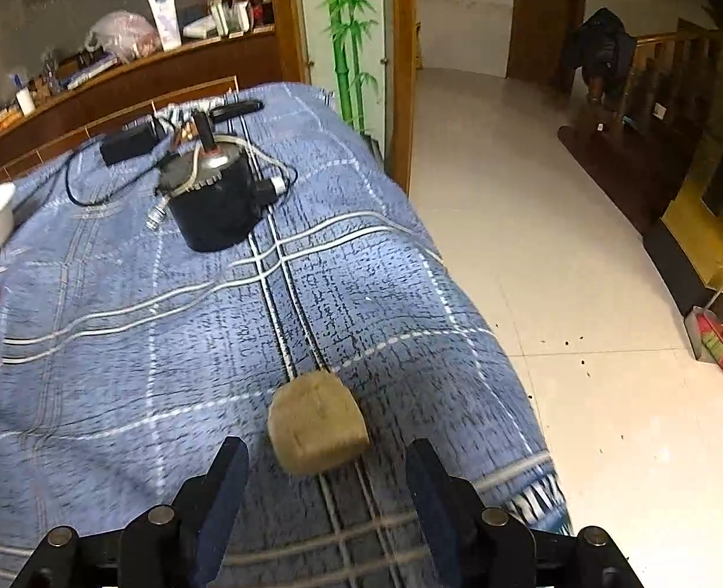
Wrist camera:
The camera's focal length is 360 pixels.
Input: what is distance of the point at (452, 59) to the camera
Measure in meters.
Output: around 3.439 meters
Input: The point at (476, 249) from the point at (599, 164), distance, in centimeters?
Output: around 162.6 centimeters
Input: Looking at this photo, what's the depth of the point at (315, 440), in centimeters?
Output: around 11.8 centimeters
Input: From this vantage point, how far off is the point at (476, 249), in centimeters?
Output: around 140.4 centimeters
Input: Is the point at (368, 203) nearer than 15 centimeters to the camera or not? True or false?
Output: false
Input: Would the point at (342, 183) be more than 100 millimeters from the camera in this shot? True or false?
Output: true
